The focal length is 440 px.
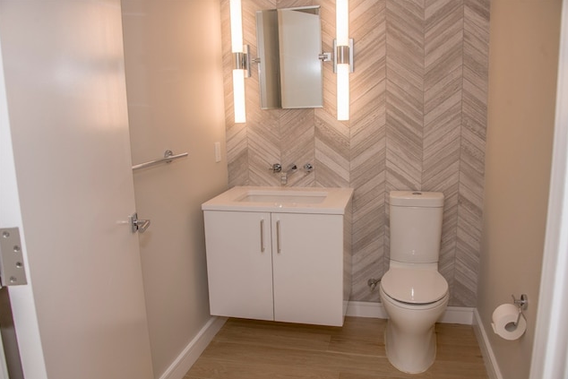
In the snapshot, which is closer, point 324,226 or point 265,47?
point 324,226

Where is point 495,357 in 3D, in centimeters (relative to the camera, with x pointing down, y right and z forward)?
(85, 106, 222)

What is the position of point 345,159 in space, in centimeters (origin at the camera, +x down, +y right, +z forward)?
(-20, 39, 285)

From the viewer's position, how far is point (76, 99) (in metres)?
1.28

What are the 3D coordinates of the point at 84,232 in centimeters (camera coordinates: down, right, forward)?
(13, -60, 132)

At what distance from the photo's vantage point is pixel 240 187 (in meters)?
2.99

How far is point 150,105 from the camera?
6.73 ft

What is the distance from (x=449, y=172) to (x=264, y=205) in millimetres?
1171

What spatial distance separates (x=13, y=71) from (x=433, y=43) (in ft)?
7.46

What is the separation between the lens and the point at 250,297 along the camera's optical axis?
8.43ft

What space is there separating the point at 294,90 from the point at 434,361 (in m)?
1.80

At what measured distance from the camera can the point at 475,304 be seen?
2.83 m

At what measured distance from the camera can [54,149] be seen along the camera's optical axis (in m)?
1.19

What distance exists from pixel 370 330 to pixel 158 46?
2070 millimetres

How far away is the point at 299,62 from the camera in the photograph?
9.12ft

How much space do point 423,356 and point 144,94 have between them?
196cm

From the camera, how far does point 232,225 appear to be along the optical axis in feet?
8.26

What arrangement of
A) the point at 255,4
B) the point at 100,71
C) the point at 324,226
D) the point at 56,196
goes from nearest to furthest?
the point at 56,196, the point at 100,71, the point at 324,226, the point at 255,4

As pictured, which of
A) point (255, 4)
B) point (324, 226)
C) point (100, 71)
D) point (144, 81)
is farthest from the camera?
point (255, 4)

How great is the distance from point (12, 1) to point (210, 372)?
1.99 m

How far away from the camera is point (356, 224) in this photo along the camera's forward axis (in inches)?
114

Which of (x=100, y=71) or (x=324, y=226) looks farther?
(x=324, y=226)
